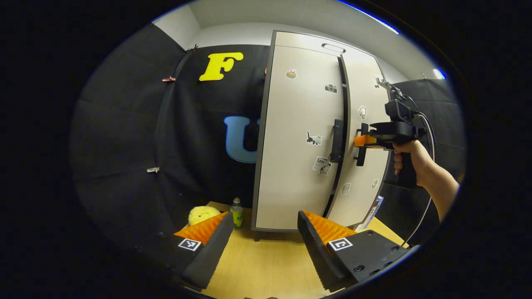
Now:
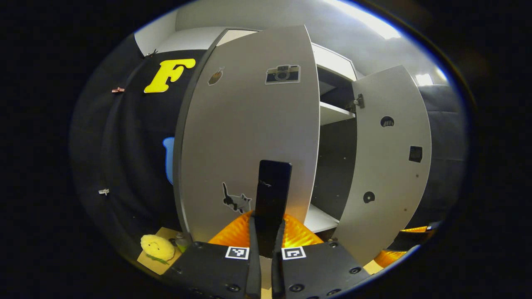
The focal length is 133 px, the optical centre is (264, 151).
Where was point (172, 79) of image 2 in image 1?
[225, 69]
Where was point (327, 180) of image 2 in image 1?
hidden
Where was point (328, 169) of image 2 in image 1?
hidden
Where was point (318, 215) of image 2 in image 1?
hidden
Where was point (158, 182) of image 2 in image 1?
[217, 156]
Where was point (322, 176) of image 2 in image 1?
hidden
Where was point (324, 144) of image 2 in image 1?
hidden
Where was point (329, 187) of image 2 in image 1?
hidden
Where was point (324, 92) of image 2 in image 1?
hidden
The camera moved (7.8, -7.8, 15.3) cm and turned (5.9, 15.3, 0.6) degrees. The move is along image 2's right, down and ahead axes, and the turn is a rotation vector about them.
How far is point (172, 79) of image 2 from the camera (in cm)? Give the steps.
In image 1: (225, 69)
Lens distortion: too large to triangulate
Depth ≈ 51.4 cm
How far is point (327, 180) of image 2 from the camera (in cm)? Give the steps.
In image 1: hidden, so can't triangulate
Depth ≈ 49.8 cm
